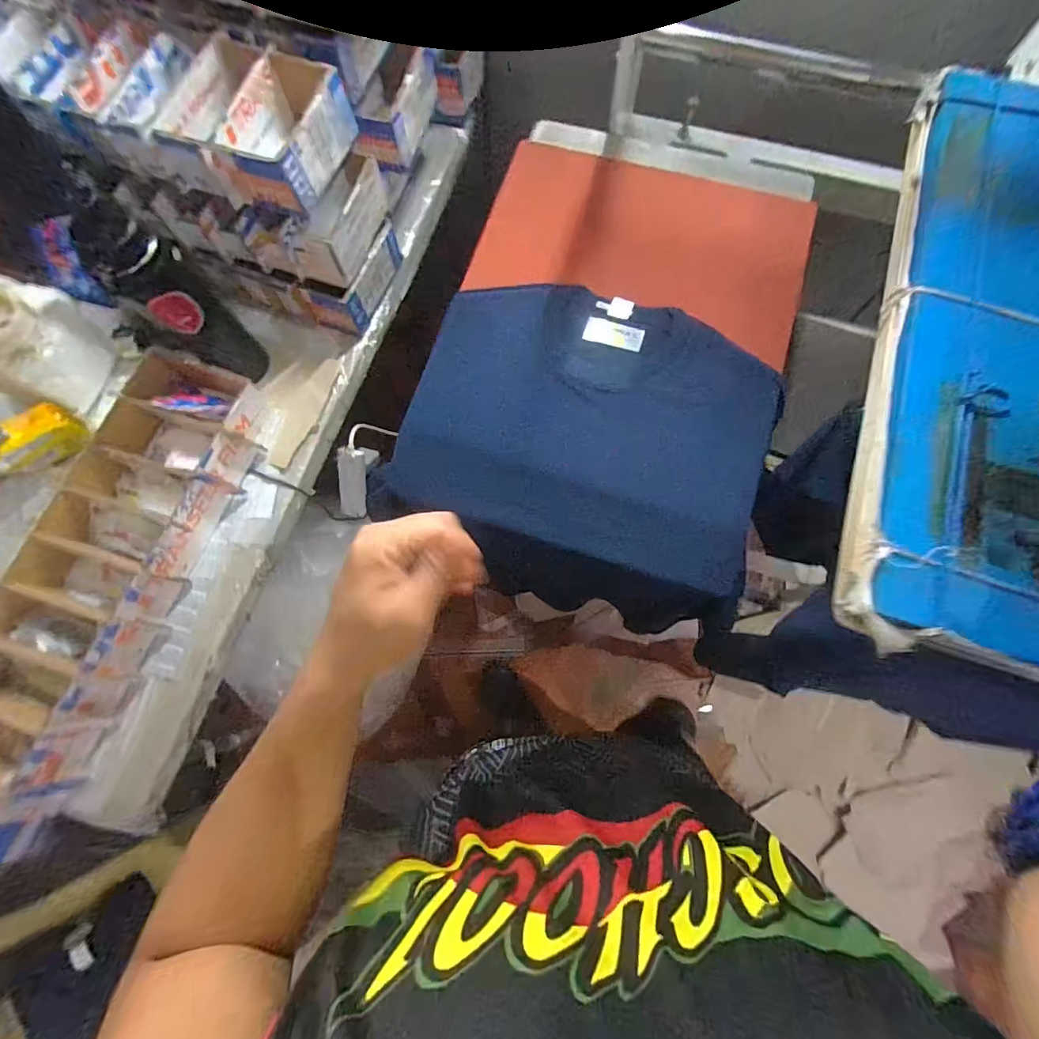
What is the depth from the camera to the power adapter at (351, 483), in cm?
78.5
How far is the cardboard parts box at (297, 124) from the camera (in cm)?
56.4
